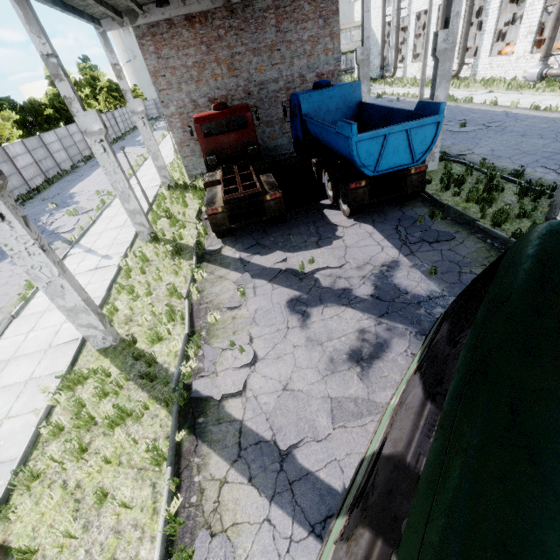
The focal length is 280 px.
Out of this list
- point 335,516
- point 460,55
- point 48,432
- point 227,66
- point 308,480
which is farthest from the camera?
point 460,55

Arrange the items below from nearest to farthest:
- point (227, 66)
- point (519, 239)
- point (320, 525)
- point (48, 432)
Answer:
point (519, 239) → point (320, 525) → point (48, 432) → point (227, 66)

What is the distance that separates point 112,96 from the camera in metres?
49.9

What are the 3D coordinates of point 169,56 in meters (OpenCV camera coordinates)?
(-5.79, -11.69, 14.64)

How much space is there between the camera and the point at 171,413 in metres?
5.50

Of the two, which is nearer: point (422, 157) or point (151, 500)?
point (151, 500)

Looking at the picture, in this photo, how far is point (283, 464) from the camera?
176 inches

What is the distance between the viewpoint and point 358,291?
23.9 ft

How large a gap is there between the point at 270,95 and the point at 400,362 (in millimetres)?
16880

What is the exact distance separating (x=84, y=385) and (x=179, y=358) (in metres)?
2.31

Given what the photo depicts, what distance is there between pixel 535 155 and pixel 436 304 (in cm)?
1081

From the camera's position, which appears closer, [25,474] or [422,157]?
[25,474]

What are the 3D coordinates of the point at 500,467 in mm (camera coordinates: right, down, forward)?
(817, 697, 1040)

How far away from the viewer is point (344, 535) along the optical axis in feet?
5.99

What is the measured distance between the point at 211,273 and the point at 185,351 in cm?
319

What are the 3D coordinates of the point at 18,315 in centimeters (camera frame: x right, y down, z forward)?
(-867, 118, 930)

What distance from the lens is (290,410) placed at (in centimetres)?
507

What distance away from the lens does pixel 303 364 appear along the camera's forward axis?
5.85 metres

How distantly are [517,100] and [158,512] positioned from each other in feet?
95.1

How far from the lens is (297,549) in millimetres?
3652

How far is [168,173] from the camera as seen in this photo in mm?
17156

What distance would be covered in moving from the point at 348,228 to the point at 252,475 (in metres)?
7.87

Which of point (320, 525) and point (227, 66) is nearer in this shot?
point (320, 525)
